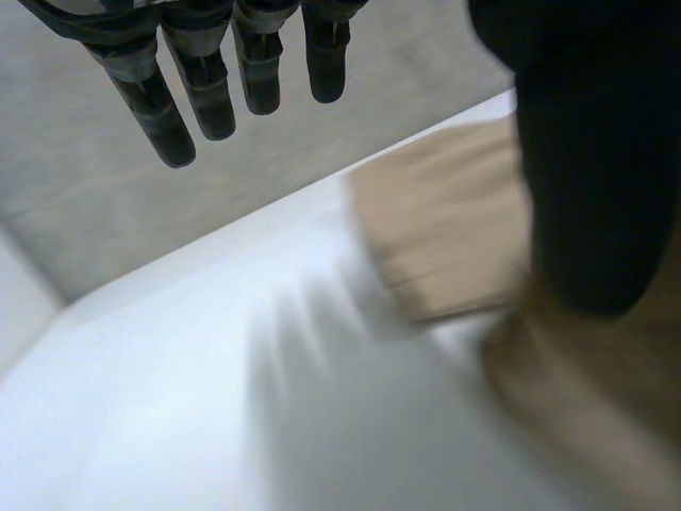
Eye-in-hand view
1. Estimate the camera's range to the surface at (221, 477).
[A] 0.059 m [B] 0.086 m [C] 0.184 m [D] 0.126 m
C
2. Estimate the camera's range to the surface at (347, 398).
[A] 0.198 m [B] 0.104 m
A
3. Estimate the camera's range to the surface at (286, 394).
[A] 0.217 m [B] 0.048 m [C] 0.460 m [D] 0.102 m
A
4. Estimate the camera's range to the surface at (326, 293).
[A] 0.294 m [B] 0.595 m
A
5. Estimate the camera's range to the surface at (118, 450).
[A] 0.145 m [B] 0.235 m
B
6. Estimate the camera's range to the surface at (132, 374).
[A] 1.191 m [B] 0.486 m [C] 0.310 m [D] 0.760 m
C
